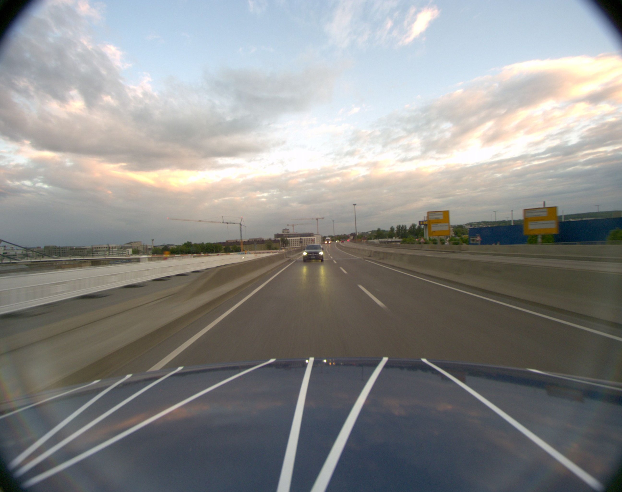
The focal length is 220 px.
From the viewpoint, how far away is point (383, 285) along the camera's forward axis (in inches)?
339

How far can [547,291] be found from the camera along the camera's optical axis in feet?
17.5

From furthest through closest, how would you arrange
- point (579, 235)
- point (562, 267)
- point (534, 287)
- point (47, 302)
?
1. point (579, 235)
2. point (562, 267)
3. point (47, 302)
4. point (534, 287)

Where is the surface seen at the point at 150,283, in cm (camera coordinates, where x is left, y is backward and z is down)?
(894, -1205, 192)

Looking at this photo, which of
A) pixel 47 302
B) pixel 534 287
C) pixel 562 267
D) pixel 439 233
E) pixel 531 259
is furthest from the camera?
pixel 439 233

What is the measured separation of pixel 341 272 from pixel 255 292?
19.5 feet

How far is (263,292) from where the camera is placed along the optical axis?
792 cm

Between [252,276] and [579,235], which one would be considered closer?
[252,276]

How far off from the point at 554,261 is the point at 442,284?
10.8 metres

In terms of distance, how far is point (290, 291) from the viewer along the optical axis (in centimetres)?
796

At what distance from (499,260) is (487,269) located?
994cm

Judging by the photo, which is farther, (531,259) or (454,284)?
(531,259)

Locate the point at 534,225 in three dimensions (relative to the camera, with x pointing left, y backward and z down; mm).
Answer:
(-29486, -29025, -3071)

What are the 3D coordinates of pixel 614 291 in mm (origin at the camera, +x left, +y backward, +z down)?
(-5772, -4168, 811)

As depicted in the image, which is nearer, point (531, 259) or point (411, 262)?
point (411, 262)

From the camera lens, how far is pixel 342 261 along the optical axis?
780 inches

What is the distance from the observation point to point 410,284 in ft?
28.3

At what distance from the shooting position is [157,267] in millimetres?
12115

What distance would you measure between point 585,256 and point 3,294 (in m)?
23.9

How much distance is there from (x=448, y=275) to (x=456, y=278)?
609 mm

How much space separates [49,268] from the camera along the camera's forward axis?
13.4 m

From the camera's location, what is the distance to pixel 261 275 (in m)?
10.9

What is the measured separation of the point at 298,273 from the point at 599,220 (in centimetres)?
6376
